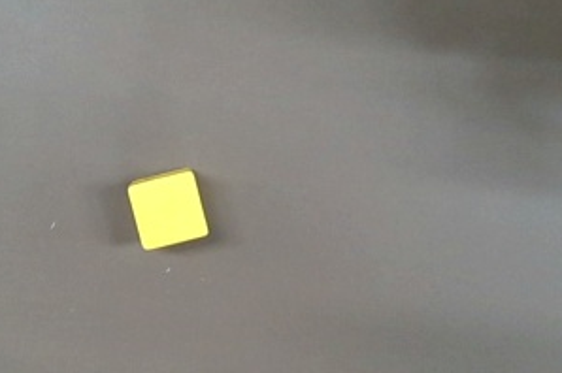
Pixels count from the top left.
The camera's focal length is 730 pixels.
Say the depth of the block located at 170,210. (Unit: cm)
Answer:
Looks like 53.5 centimetres.
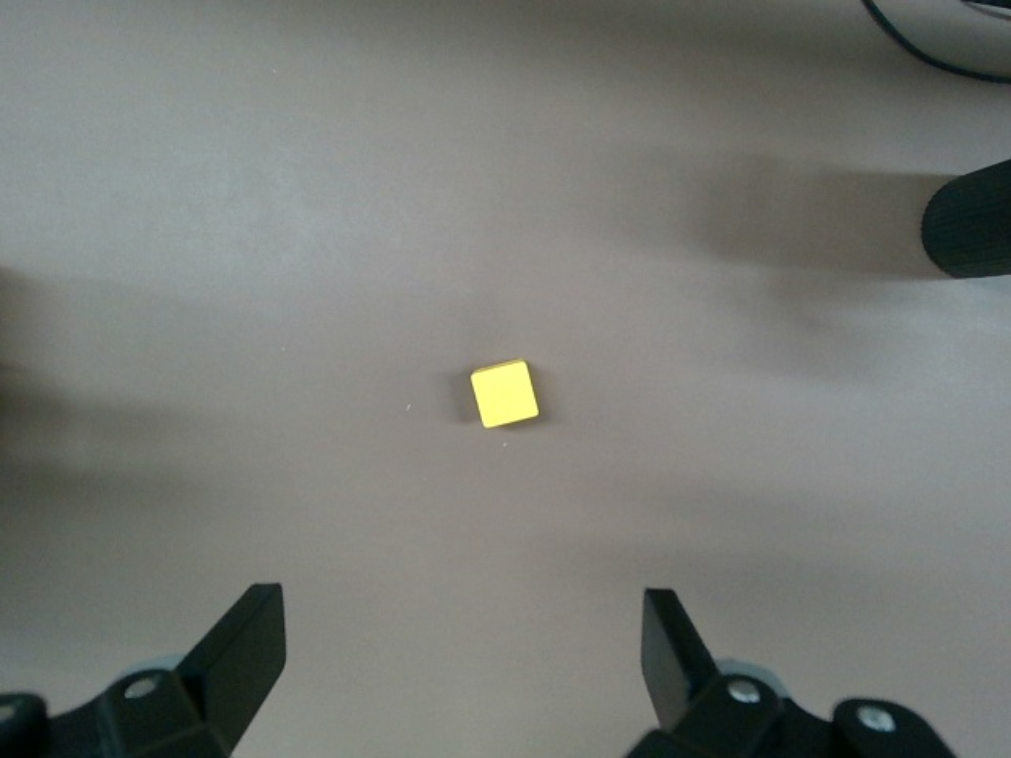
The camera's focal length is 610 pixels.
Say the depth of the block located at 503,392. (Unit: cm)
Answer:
Looks like 53.5 centimetres.
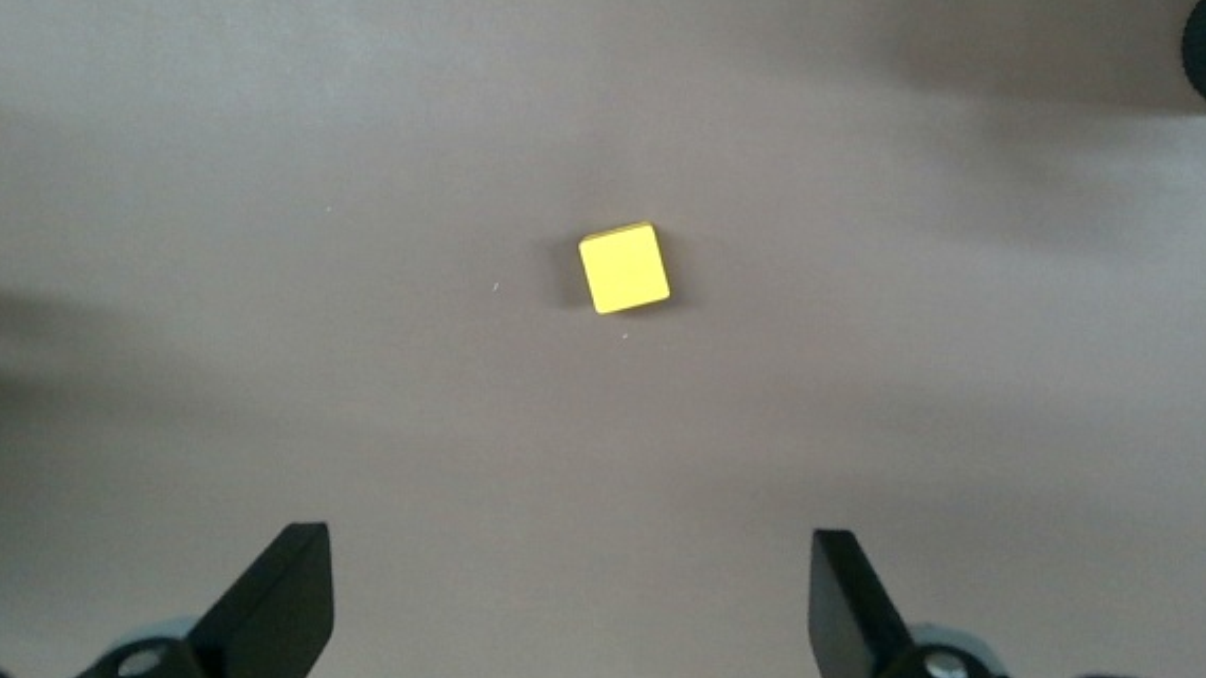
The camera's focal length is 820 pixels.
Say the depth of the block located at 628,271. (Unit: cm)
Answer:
Looks like 53.5 centimetres.
